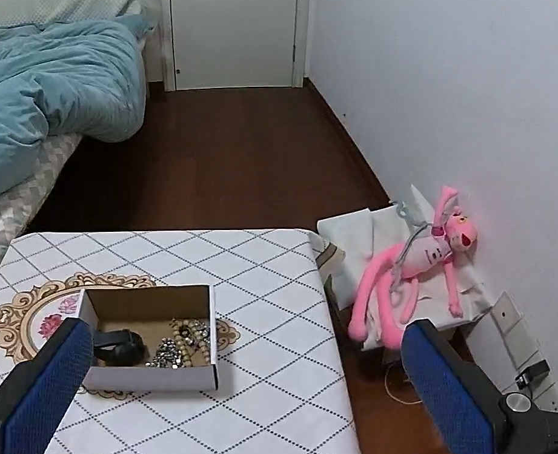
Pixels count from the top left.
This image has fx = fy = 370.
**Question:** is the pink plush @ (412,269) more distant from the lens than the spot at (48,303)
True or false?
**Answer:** True.

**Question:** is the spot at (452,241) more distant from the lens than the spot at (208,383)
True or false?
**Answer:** True.

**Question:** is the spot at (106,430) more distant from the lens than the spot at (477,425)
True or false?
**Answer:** True.

